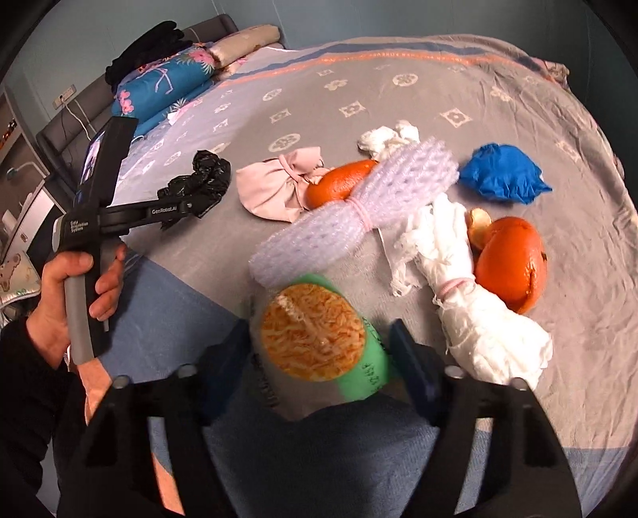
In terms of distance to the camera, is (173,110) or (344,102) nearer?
(344,102)

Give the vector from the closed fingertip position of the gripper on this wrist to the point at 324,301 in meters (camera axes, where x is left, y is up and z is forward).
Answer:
(0.000, 0.020, -0.033)

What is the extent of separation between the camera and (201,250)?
217mm

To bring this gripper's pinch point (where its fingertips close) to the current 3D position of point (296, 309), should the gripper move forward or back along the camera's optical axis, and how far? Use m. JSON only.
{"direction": "back", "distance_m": 0.033}

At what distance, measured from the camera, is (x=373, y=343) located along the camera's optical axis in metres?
0.098

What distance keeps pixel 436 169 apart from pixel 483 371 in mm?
115

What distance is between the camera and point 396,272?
0.455 feet

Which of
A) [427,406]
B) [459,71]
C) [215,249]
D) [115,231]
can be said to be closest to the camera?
[427,406]

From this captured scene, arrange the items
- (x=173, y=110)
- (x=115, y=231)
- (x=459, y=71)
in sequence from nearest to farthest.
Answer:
1. (x=115, y=231)
2. (x=459, y=71)
3. (x=173, y=110)

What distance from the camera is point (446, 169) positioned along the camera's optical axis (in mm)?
130

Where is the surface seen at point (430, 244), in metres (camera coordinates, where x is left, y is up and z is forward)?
(-0.065, 0.008, 0.133)

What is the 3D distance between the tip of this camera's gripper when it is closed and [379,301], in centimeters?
3.8

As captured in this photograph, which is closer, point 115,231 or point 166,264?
point 115,231

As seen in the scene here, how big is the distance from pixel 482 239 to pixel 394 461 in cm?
13.9

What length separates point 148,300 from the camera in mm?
196

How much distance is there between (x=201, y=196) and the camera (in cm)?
23.9

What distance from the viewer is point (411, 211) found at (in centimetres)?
14.5

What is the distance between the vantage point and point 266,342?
96 millimetres

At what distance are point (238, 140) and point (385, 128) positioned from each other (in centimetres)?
24.8

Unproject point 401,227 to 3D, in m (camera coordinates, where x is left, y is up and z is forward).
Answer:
(-0.051, 0.020, 0.150)

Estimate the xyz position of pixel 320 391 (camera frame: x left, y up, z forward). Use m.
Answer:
(0.000, -0.054, 0.089)

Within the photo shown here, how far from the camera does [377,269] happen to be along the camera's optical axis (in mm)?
154

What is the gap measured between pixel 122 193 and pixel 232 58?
1249 mm

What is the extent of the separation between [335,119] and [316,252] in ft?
0.794

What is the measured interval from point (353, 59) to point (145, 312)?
651 millimetres

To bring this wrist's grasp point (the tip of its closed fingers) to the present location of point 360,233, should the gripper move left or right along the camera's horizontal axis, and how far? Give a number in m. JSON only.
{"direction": "right", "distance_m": 0.024}

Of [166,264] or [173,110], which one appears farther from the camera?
[173,110]
